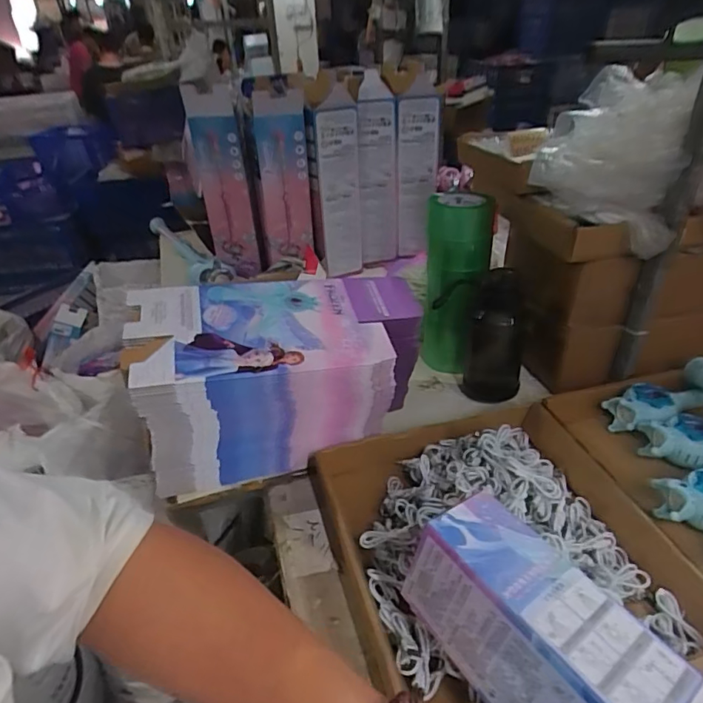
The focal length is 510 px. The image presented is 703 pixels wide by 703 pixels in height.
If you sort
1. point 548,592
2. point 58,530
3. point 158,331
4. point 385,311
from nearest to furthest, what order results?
1. point 58,530
2. point 548,592
3. point 158,331
4. point 385,311

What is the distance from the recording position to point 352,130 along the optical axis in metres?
1.214

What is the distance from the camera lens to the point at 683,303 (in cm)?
86.7

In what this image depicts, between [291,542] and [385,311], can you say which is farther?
[385,311]

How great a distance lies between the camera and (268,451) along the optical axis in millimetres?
742

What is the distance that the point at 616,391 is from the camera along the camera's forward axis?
0.850 metres

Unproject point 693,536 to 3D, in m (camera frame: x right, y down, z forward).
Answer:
(0.442, 0.239, 0.659)

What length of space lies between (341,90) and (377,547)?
1.032 m

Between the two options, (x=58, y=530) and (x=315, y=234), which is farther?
(x=315, y=234)

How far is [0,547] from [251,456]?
504 millimetres

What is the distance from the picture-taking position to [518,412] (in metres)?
0.827

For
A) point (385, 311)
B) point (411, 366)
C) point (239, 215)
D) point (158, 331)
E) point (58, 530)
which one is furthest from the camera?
point (239, 215)

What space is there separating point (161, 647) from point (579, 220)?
74.5 centimetres

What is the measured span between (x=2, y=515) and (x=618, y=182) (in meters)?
0.795

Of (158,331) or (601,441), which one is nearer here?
(158,331)

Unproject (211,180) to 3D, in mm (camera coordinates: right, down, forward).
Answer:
(-346, -421, 1259)

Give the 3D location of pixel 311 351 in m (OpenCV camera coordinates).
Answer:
(-0.052, 0.000, 0.673)

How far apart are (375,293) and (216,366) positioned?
280mm

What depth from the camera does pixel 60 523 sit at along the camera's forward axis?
10.76 inches

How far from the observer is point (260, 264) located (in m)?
1.351

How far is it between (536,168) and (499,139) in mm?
439

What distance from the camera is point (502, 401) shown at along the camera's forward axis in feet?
3.005

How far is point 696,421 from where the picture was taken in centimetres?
76.9
